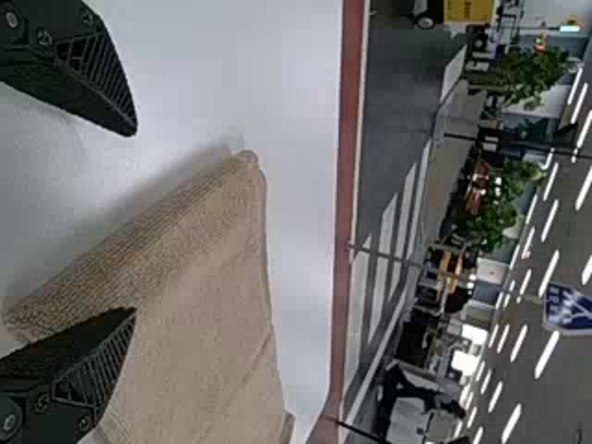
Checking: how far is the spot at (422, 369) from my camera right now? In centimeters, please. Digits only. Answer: 859.9
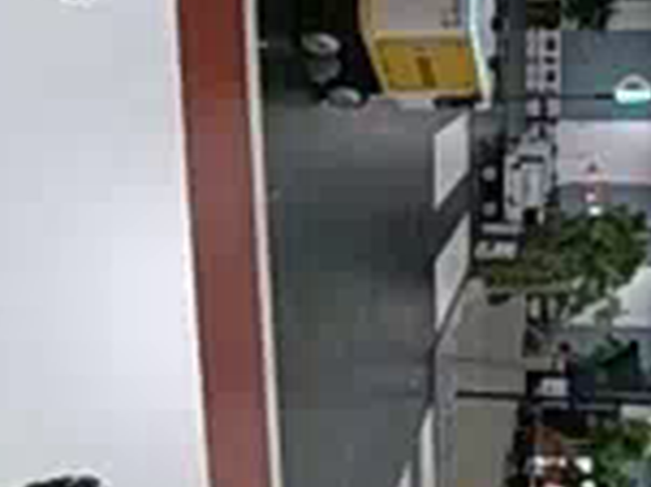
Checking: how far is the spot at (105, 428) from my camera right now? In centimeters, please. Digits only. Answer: 51.2
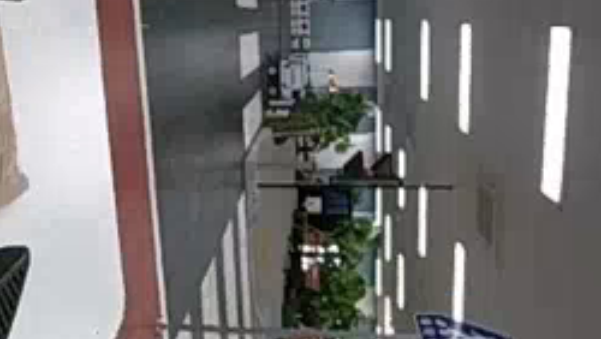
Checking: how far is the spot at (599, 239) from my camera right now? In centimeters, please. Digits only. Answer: 349.5
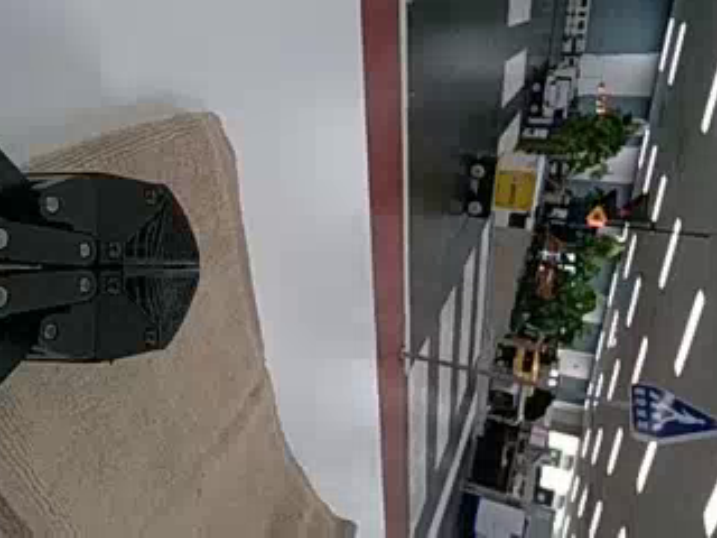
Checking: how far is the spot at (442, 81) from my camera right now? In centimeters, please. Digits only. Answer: 366.2
